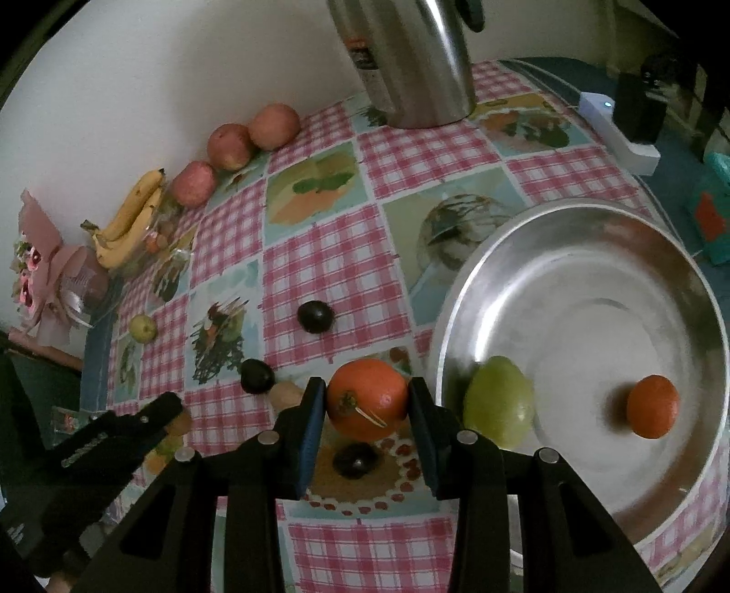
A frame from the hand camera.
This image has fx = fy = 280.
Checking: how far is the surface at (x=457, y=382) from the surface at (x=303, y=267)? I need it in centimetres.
16.0 cm.
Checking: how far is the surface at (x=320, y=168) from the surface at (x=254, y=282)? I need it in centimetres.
14.4 cm.
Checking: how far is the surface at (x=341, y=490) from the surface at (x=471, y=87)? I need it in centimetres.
39.1 cm.
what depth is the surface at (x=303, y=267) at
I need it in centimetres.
23.8 cm.
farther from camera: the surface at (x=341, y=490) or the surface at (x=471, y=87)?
The surface at (x=471, y=87).
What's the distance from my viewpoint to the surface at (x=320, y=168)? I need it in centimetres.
27.7 cm.
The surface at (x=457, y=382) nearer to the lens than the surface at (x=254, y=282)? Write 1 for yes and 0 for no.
1
